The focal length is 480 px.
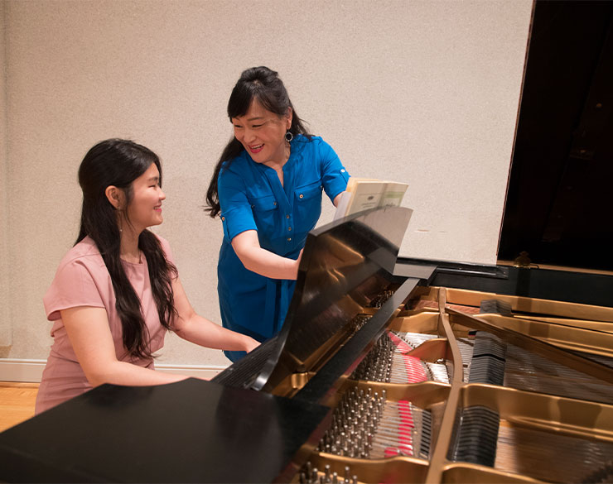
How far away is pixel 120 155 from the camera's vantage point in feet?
4.77

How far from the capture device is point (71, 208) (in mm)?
3184

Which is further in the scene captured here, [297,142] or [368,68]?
[368,68]

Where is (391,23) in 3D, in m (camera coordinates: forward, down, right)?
(2.87, -1.30, 0.50)

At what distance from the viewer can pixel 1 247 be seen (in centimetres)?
315

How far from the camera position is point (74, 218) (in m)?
3.21

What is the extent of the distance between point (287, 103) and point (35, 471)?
1.42 meters

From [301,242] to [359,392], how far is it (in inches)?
40.4

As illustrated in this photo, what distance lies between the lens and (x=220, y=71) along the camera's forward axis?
303cm

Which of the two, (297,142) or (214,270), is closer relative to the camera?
(297,142)

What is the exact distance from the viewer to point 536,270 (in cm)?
201

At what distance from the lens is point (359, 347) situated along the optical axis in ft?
3.64

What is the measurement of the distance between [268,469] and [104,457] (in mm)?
213

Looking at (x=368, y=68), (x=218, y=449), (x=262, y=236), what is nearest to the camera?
(x=218, y=449)

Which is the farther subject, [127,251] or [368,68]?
[368,68]

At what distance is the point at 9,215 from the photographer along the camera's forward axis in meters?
3.17

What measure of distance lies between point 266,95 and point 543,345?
1.18 m

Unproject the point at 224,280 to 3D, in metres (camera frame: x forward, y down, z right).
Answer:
(2.10, 0.17, -0.35)

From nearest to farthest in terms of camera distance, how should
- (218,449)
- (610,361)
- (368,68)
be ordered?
1. (218,449)
2. (610,361)
3. (368,68)

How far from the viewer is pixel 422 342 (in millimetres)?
1578

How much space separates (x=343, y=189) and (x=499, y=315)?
775 mm

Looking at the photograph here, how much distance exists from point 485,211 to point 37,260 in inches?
115

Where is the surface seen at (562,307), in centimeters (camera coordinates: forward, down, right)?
(183, 25, 97)
